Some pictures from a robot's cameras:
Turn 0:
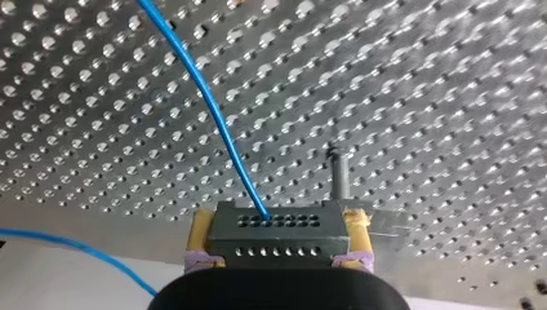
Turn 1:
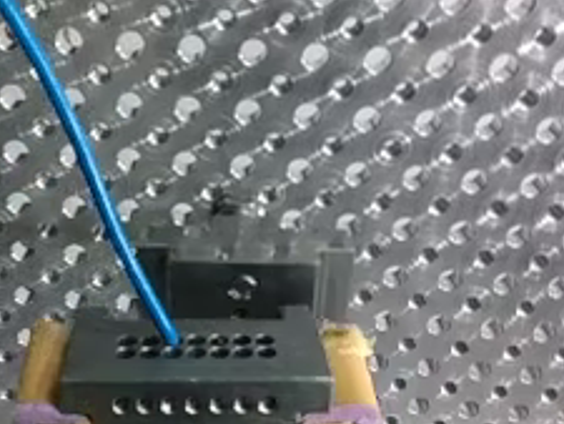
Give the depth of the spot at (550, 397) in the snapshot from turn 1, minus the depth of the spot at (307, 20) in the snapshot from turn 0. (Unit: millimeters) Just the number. 93
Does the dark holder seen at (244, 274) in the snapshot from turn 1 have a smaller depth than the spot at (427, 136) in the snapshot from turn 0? yes
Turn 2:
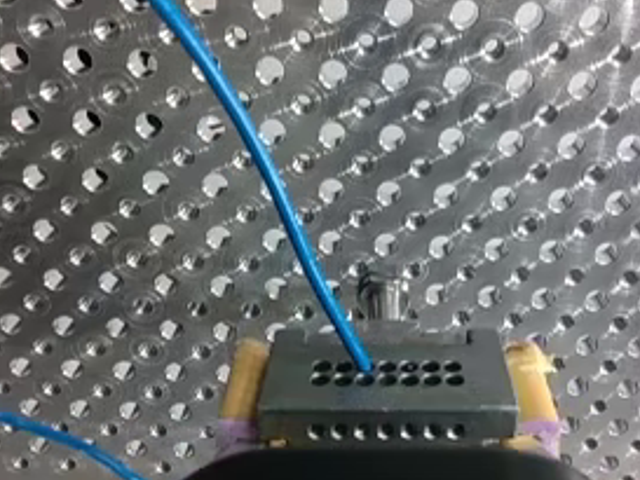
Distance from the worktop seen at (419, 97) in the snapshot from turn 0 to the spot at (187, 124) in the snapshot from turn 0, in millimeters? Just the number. 158
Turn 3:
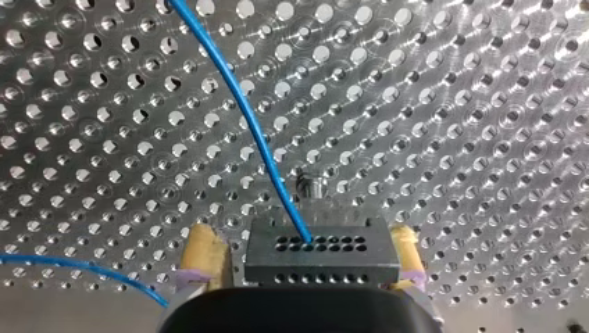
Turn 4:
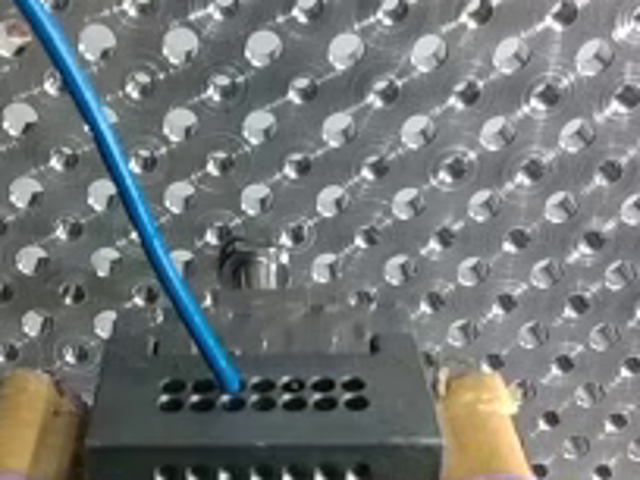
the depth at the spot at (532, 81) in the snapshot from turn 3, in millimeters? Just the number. 226
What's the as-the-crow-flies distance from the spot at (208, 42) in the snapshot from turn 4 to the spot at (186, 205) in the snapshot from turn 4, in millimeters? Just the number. 44
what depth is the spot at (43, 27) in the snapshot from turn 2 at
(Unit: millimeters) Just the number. 230
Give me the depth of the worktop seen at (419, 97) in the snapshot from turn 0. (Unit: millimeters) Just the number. 247
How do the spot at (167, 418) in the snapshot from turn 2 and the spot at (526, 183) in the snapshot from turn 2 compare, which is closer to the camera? spot at (526, 183) in the snapshot from turn 2
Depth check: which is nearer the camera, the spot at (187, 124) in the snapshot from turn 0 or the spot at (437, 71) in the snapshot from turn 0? spot at (437, 71) in the snapshot from turn 0
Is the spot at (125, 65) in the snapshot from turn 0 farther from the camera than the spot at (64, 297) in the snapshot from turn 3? no
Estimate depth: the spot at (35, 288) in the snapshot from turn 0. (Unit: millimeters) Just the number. 405
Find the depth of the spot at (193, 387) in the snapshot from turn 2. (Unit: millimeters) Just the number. 283
